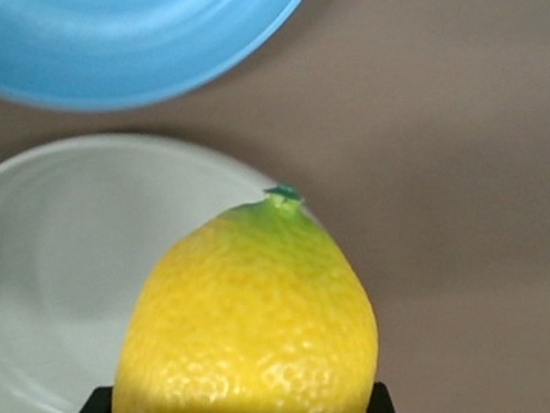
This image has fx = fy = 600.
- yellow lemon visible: True.
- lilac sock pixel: Not in frame.
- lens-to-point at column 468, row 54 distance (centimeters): 24.1
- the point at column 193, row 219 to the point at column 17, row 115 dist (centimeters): 8.9
